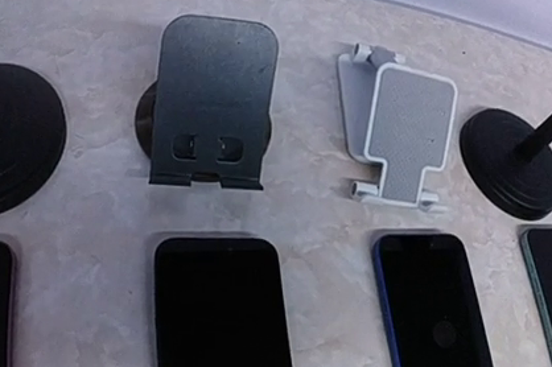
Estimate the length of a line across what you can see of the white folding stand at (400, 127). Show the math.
Physical size ≈ 7.8 cm
Edges: (345, 121), (450, 134)
Apparent size = √((450 − 345)² + (134 − 121)²) = 106 px
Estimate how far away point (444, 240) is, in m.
0.318
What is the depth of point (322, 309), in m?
0.274
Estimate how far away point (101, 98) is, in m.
0.289
